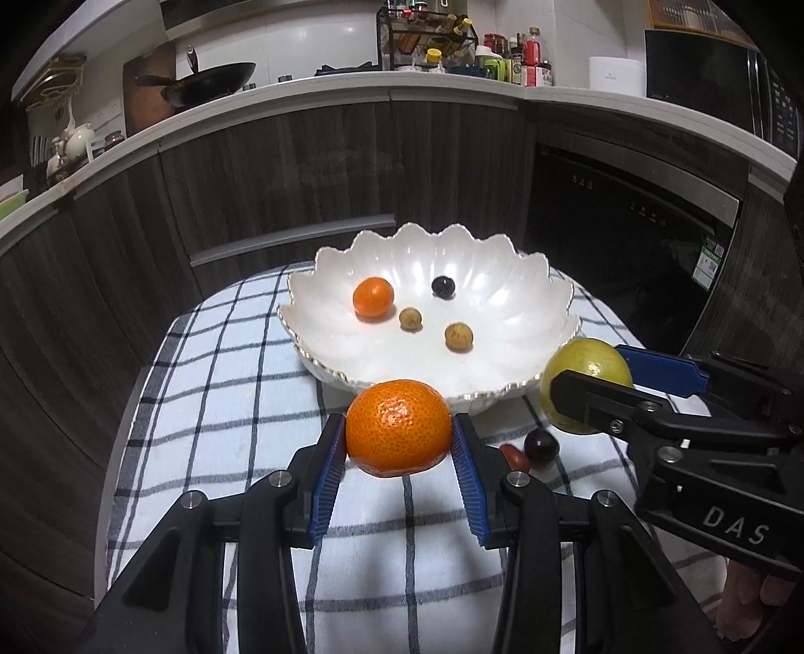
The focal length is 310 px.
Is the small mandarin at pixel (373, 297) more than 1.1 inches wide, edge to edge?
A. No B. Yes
B. Yes

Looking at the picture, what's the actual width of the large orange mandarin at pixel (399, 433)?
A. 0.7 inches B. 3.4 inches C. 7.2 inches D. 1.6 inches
D. 1.6 inches

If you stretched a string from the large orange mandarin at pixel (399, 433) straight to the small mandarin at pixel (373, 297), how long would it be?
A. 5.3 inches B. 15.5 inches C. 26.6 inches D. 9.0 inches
D. 9.0 inches

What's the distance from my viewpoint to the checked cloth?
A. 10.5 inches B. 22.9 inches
A. 10.5 inches

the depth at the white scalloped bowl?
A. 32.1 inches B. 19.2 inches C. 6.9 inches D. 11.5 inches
D. 11.5 inches

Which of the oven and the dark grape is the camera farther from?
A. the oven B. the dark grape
A. the oven

